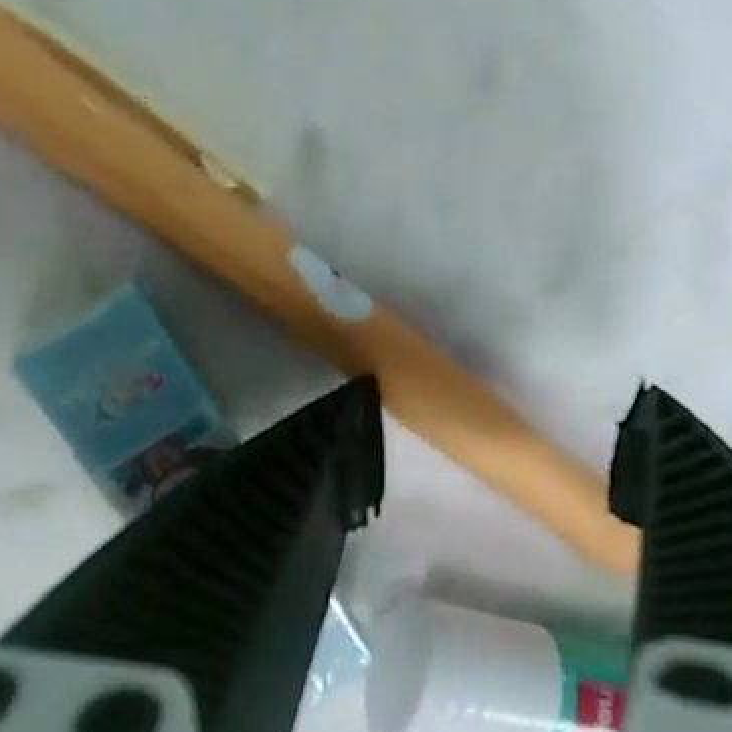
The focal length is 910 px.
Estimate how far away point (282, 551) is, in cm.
10.0
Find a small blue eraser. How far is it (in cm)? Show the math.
Location: (108, 377)
Edge pixels: (66, 440), (185, 361)
Size in pixels = √((185 - 66)² + (440 - 361)²) = 143 px
Real size ≈ 2.0 cm
Depth = focal length × real size / size in pixels = 910 × 2.0 / 143 = 12.7 cm
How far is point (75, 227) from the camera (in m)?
0.141
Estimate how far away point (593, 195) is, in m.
0.165
